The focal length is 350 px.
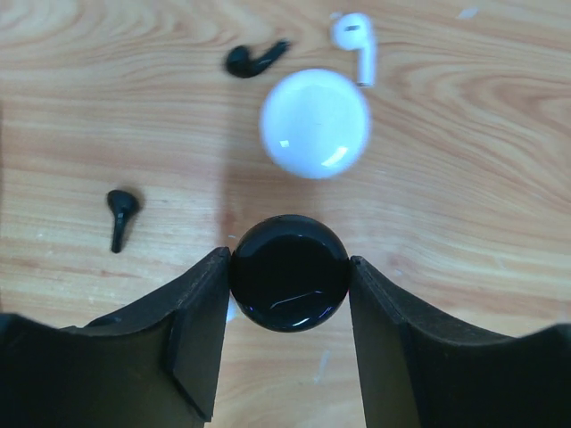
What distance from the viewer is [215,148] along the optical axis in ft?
0.567

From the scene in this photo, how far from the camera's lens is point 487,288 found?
0.195 metres

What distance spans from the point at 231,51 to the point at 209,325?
4.61 inches

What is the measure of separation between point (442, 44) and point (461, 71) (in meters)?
0.017

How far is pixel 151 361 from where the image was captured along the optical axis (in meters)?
0.065

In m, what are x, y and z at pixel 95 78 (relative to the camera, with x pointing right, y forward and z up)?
(-0.093, 0.164, 0.066)

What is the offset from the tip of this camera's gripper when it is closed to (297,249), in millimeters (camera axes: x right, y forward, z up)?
(3, -18, 6)

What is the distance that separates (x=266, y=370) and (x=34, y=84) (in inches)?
7.39

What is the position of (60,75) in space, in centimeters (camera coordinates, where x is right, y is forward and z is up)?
(-10.9, 16.3, 6.7)

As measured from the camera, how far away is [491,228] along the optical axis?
18.9 cm

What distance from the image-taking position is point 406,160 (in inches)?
7.06

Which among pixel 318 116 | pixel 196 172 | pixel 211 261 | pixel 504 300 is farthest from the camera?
pixel 504 300

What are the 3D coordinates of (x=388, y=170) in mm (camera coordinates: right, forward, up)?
(50, 180, 24)

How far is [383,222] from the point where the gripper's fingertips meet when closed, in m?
0.063

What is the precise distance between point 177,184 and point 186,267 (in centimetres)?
4.4

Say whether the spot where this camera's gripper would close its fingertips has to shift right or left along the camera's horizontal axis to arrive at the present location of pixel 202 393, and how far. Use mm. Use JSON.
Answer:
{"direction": "left", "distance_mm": 25}

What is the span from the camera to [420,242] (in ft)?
0.617

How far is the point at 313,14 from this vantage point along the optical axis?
164 millimetres

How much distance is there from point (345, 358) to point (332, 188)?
3.87 inches

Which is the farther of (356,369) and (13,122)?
(356,369)

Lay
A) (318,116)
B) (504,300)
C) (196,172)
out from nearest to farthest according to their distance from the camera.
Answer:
(318,116), (196,172), (504,300)

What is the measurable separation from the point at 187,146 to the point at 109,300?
0.093 metres

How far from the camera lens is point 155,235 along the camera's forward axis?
0.179 m

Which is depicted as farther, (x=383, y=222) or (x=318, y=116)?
(x=383, y=222)

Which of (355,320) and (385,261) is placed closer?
(355,320)

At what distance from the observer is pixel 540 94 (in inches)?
6.95

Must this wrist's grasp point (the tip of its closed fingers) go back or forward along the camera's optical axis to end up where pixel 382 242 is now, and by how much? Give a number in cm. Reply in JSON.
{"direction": "forward", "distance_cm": 3.7}
